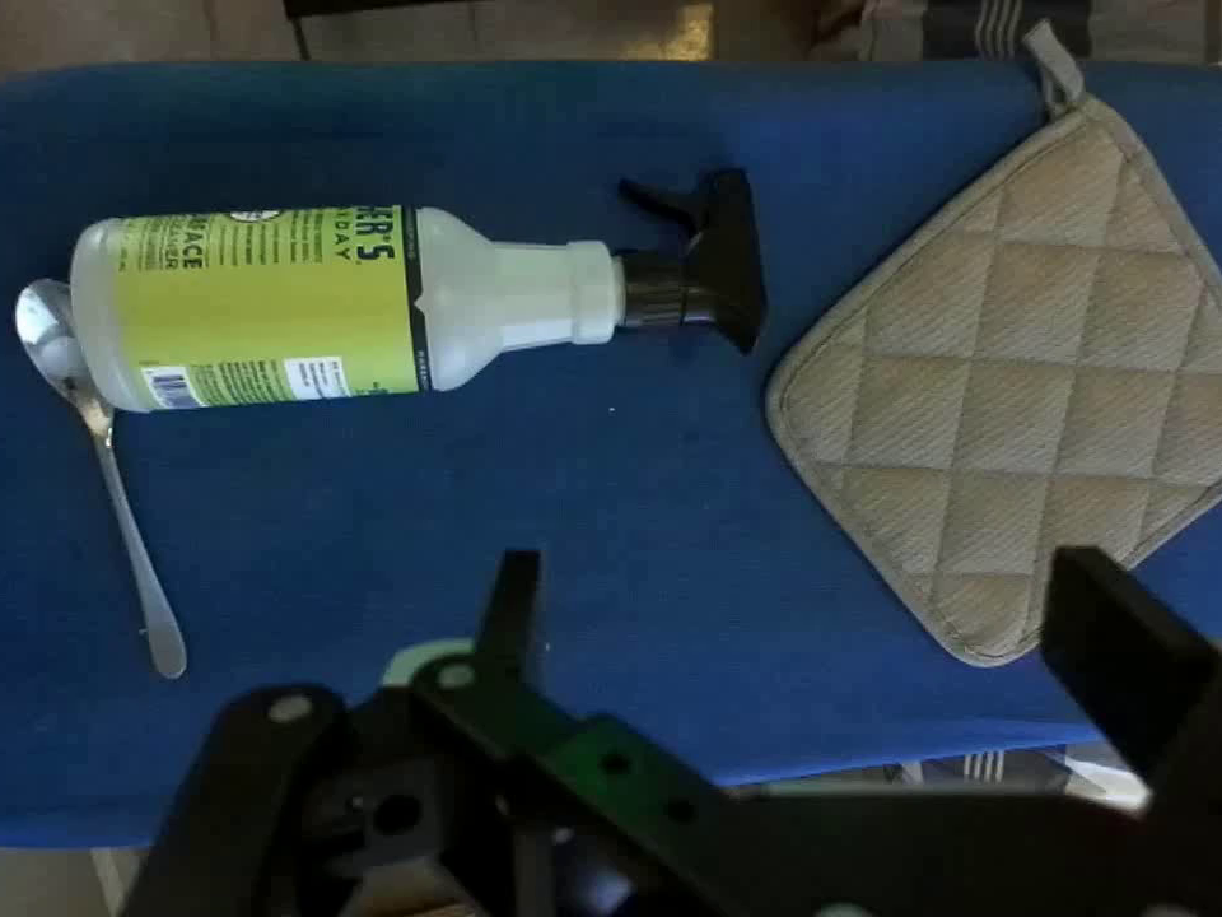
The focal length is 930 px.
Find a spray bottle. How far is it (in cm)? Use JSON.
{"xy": [246, 307], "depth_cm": 31.4}
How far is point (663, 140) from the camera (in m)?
0.381
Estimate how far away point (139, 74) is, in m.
0.353
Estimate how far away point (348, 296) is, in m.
0.320
